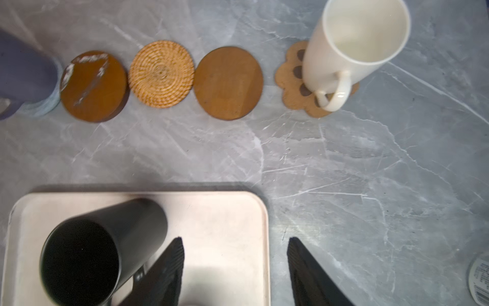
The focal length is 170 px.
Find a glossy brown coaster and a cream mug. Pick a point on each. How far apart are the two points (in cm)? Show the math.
Glossy brown coaster: at (228, 83), depth: about 26.6 cm
Cream mug: at (360, 34), depth: about 20.3 cm
Gap across the image: about 16.5 cm
Depth gap = 26.6 - 20.3 = 6.3 cm
Straight-line distance = sqrt(gap across the image^2 + depth gap^2) = sqrt(16.5^2 + 6.3^2) = 17.7 cm
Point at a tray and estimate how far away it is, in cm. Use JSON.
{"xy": [219, 221], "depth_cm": 25.4}
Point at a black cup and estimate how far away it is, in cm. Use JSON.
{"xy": [97, 247], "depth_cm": 21.9}
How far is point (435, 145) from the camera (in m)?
0.256
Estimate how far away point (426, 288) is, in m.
0.238
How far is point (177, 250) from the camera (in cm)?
8.5
